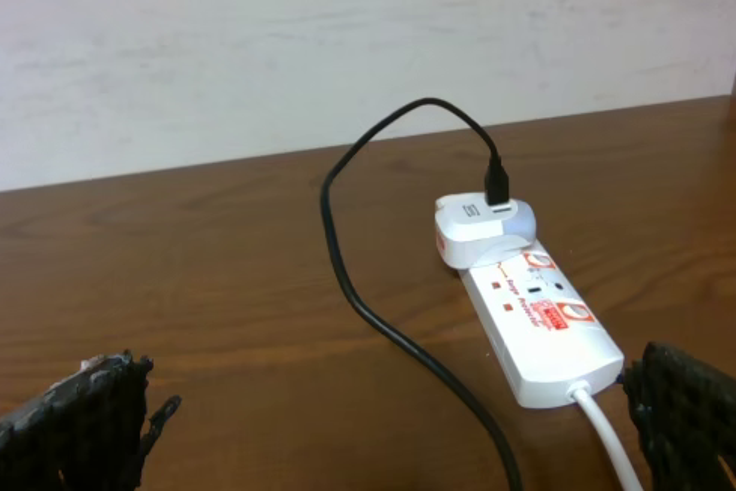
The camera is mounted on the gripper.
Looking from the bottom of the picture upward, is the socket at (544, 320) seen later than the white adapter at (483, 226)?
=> no
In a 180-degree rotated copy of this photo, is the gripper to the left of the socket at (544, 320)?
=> no
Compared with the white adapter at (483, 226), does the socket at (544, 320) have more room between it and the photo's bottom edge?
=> no
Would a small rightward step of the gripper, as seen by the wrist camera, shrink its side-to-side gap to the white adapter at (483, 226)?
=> yes
